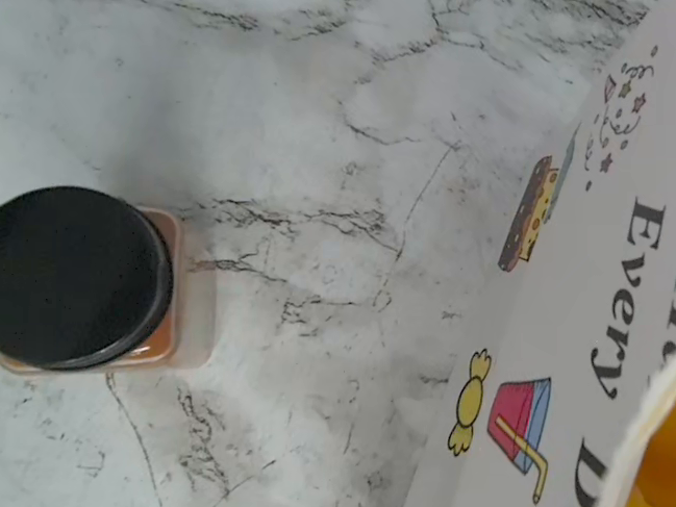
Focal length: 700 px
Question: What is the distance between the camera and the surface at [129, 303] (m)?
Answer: 0.203 m

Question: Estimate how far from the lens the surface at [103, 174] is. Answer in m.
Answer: 0.311 m

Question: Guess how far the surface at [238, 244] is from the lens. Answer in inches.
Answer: 12.2 in

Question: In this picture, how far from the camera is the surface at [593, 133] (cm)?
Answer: 17.4 cm

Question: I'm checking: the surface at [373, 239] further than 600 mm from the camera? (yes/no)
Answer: no

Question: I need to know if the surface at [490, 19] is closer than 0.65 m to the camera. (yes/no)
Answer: yes

